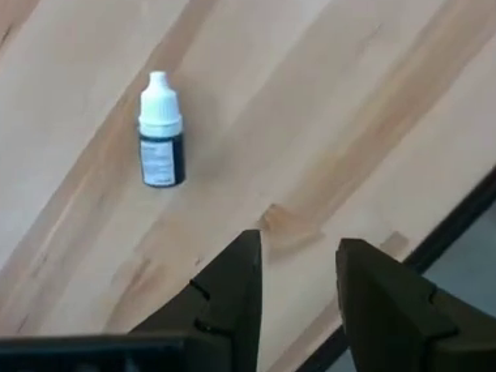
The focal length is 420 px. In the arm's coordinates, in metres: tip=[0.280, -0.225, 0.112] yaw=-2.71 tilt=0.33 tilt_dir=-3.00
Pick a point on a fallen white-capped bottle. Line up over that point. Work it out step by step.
Fallen white-capped bottle: pixel (161, 131)
Going straight down, the gripper lands at: (221, 132)
Offset right in the picture ≈ -0.028 m
Offset up in the picture ≈ 0.008 m
Picture right, in the arm's axes = (cos(yaw), sin(yaw)) = (cos(-2.71), sin(-2.71)) = (-0.908, -0.418)
Picture up, in the arm's axes = (-sin(yaw), cos(yaw)) = (0.418, -0.908)
Move = offset right × picture right + offset up × picture up = -0.028 × (-0.908, -0.418) + 0.008 × (0.418, -0.908) = (0.029, 0.004) m
New position = tip + move = (0.280, -0.225) + (0.029, 0.004) = (0.309, -0.221) m
Length of the move = √(0.029² + 0.004²) = 0.029 m
Lined up before the move (within 0.02 m)? 0.029 ≥ 0.02, so no
